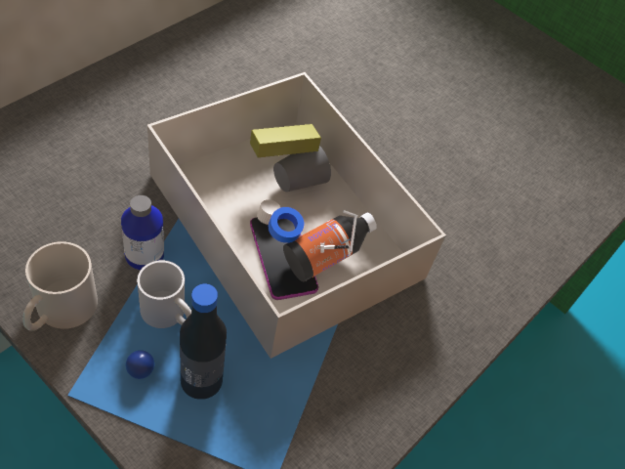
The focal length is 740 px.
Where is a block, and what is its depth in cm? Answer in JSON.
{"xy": [284, 141], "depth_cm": 121.0}
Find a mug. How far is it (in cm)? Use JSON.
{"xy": [162, 285], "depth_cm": 112.4}
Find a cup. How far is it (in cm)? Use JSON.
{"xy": [303, 170], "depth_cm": 124.0}
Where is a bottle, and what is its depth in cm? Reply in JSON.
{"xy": [329, 234], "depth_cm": 114.2}
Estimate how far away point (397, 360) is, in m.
1.127
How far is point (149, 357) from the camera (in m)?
1.035
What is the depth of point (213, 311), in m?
0.892
